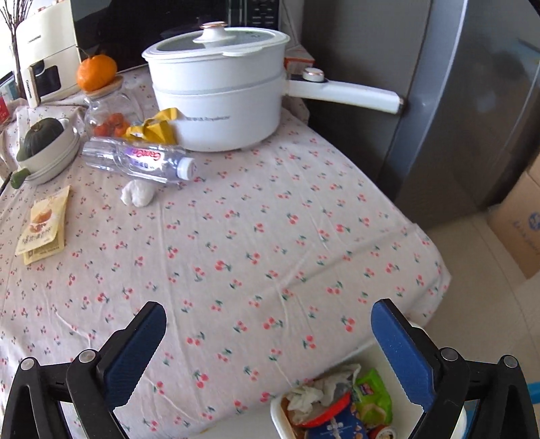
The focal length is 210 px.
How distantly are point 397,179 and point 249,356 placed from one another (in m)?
0.421

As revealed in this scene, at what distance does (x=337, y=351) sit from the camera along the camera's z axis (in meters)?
0.209

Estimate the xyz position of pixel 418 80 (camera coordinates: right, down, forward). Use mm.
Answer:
(259, -252, 297)

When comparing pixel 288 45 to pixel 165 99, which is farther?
pixel 288 45

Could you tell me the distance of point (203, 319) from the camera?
8.89 inches

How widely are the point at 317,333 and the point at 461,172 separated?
54.4 centimetres

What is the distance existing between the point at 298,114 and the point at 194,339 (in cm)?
54.4

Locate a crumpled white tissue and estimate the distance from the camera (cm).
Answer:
[137, 194], 29.4 cm

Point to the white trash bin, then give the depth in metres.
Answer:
(280, 414), 0.193 metres

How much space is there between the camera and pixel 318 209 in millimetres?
307

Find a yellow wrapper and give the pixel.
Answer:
(153, 128)

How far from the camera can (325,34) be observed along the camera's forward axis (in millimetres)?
477

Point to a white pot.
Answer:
[219, 97]

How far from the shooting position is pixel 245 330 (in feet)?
0.724

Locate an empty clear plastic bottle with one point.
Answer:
(138, 160)

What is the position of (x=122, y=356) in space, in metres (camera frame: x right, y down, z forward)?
(-0.050, 0.045, 0.061)

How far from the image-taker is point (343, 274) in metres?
0.250

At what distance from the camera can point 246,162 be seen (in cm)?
36.4

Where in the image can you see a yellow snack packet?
(42, 224)

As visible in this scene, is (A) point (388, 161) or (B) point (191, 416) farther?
(A) point (388, 161)

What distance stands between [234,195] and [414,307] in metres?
0.280

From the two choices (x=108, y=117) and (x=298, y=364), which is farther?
(x=108, y=117)

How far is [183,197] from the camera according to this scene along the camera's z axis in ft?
1.049
